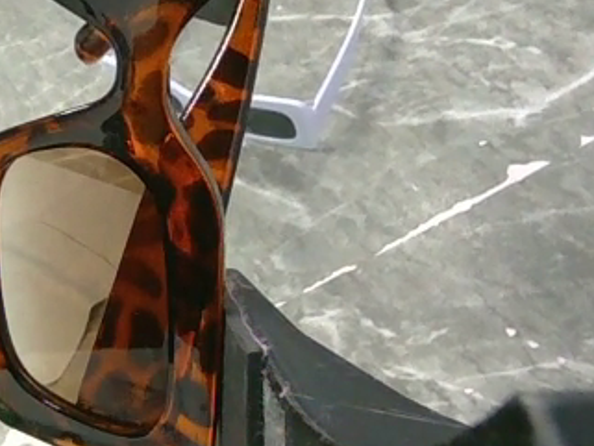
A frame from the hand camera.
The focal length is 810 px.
<question>Which has more distance from the camera: the spot at pixel 419,56 or the spot at pixel 43,332?</question>
<answer>The spot at pixel 419,56</answer>
<question>The spot at pixel 419,56 is how far from the spot at pixel 280,356?</question>
<answer>430 millimeters</answer>
<question>Roughly how far is the spot at pixel 43,332 from the spot at pixel 15,223 in the actual scene?</question>
<answer>18 millimeters</answer>
<question>Does the spot at pixel 15,223 appear closer to the camera than the spot at pixel 478,224 in this picture? True or false?</question>
<answer>True</answer>
